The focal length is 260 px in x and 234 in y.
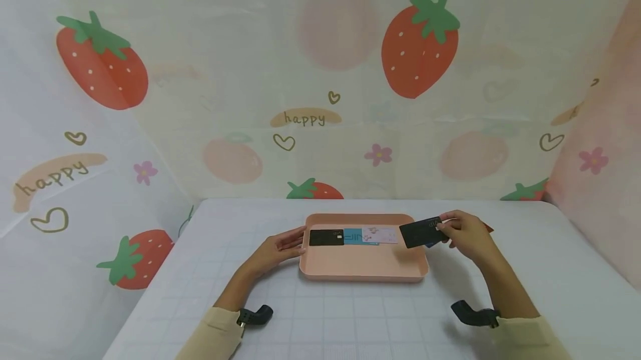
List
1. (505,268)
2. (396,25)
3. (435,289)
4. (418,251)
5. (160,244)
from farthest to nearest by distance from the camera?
(160,244) → (418,251) → (435,289) → (396,25) → (505,268)

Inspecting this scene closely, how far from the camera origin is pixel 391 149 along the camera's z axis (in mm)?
645

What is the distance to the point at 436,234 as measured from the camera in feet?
1.759

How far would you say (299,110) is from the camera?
571mm

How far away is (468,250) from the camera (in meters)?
0.435

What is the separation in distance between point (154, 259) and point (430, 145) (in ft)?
2.513

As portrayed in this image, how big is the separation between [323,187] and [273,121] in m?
0.255

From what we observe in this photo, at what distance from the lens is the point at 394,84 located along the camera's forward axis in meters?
0.529

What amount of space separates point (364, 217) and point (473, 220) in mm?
281

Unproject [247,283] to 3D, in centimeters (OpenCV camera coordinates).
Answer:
(-15.4, 23.2, 52.0)

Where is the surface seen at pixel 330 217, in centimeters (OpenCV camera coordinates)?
(1.9, 11.1, 68.9)

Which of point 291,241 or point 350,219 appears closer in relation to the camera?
point 291,241

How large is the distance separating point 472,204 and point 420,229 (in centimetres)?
27.8

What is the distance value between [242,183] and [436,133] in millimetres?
534

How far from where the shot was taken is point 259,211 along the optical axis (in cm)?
73.9

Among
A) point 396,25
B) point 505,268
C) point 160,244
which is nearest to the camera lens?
point 505,268

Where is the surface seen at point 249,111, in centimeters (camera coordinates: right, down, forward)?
(-16.8, -17.4, 58.5)

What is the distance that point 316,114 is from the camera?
0.575m

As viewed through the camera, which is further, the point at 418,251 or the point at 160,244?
the point at 160,244

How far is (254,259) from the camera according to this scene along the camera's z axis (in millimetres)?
536

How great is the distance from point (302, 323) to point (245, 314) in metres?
0.108

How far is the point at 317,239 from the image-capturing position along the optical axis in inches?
25.30

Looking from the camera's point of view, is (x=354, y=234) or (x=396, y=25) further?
(x=354, y=234)
